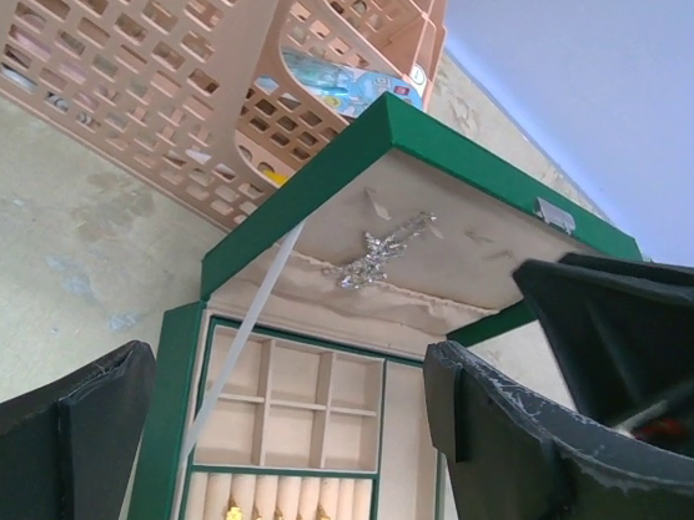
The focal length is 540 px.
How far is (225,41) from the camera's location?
0.242 m

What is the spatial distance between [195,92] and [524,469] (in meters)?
0.251

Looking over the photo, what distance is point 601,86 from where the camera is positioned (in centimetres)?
67.0

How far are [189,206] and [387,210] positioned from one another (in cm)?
17.2

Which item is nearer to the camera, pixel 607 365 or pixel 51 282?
pixel 607 365

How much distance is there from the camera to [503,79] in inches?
27.37

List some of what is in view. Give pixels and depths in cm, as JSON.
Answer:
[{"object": "white ribbon", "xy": [263, 288], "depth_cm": 27.3}]

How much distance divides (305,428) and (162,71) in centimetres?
24.1

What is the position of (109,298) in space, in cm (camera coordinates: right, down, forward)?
(-15.6, 2.5, 34.4)

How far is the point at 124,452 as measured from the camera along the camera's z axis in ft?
0.401

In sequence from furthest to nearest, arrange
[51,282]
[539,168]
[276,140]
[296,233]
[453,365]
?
[539,168]
[276,140]
[51,282]
[296,233]
[453,365]

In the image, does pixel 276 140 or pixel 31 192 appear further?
pixel 276 140

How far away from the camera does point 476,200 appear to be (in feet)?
0.927

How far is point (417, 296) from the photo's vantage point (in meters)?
0.375

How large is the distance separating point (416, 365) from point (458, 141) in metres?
0.236

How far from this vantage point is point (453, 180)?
0.264 metres

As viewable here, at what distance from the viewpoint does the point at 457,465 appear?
12.6 cm

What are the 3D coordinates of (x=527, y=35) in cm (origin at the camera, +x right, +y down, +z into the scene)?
(21.0, -26.2, 63.4)
